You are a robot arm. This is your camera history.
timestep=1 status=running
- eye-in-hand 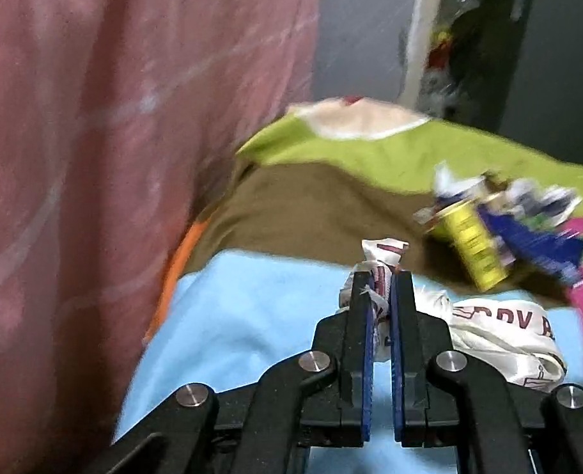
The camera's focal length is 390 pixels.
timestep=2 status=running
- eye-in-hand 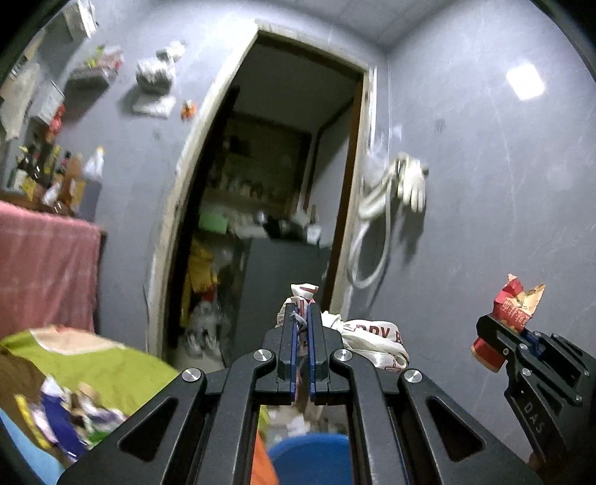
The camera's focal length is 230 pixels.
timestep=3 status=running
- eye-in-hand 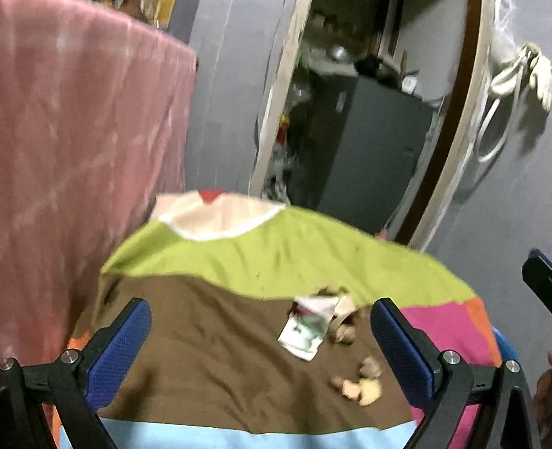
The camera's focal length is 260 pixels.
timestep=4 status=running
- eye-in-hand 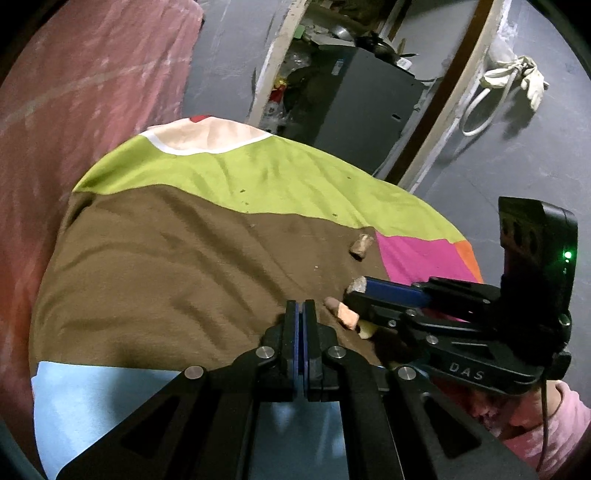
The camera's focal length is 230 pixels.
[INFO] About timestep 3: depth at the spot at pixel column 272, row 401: 14.7 centimeters
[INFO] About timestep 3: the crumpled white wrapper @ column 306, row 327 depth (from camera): 22.2 centimeters
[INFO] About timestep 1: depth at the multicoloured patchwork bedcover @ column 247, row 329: 18.6 centimeters
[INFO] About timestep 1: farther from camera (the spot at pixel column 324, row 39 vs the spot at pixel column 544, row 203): the spot at pixel column 324, row 39
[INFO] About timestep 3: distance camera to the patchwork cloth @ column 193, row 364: 15.3 centimeters
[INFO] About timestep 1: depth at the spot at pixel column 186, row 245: 25.8 centimeters
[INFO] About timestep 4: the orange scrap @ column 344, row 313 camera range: 13.5 centimeters
